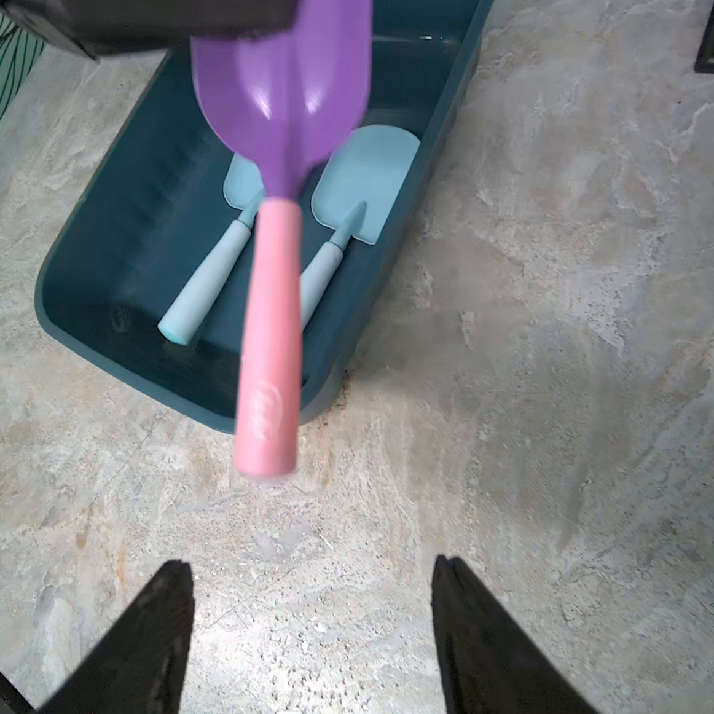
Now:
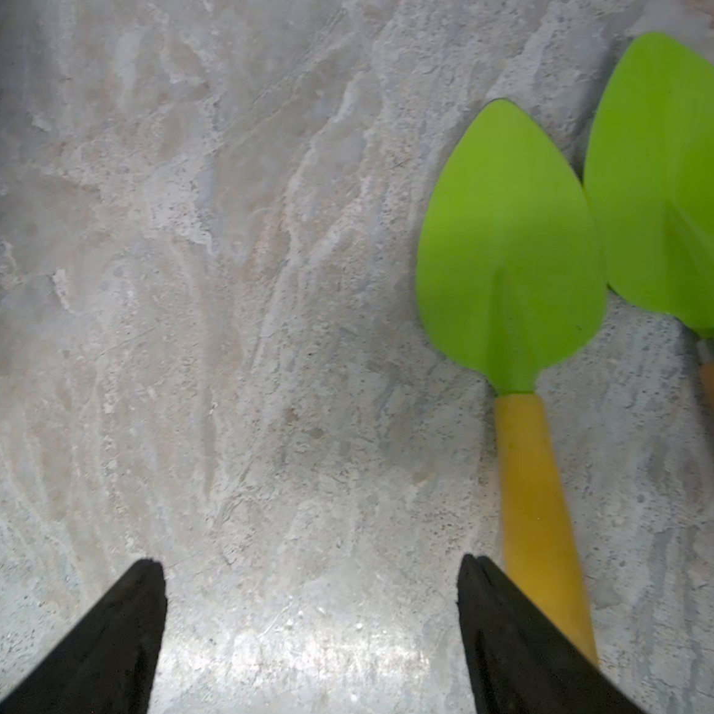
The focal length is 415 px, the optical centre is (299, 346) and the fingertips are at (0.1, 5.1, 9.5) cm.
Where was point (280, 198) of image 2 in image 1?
[708, 339]
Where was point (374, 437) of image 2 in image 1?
out of view
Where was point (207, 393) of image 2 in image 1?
[583, 468]
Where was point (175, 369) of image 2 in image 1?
[557, 434]
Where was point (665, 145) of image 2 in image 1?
out of view
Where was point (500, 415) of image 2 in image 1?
out of view
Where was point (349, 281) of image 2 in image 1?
out of view
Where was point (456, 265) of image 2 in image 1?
out of view
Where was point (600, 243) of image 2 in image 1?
out of view
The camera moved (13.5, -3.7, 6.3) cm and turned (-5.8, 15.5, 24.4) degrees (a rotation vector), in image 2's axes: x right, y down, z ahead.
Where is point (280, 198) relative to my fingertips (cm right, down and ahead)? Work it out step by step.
Same point in image 1: (708, 339)
Lens distortion: small
With the camera's turn undone = (708, 339) rotated by (5.8, -15.5, -24.4) degrees = (500, 182)
Parallax in x = 500 − 280 = 220 px
Pixels from centre = 500 − 299 = 201 px
Depth = (focal length × move right − pixels from centre × move ahead) / parallax = (415 × 13.5 − 201 × 6.3) / 220 = (5602.5 − 1266.3) / 220 = 4336.2 / 220 = 19.7 cm
Right of the camera ≈ -0.9 cm
Down from the camera ≈ -6.5 cm
Offset = (right, down, depth) − fingertips = (-0.9, -6.5, 19.7) − (0.1, 5.1, 9.5) = (-1.0, -11.6, 10.2) cm
Between the fingers? no
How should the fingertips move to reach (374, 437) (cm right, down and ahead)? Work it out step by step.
Same point in image 1: out of view, so can't triangulate
Depth ≈ 17.4 cm
Right of the camera ≈ 3.1 cm
Down from the camera ≈ 3.6 cm
Offset = (right, down, depth) − fingertips = (3.1, 3.6, 17.4) − (0.1, 5.1, 9.5) = (3.0, -1.5, 7.9) cm
Between the fingers? no
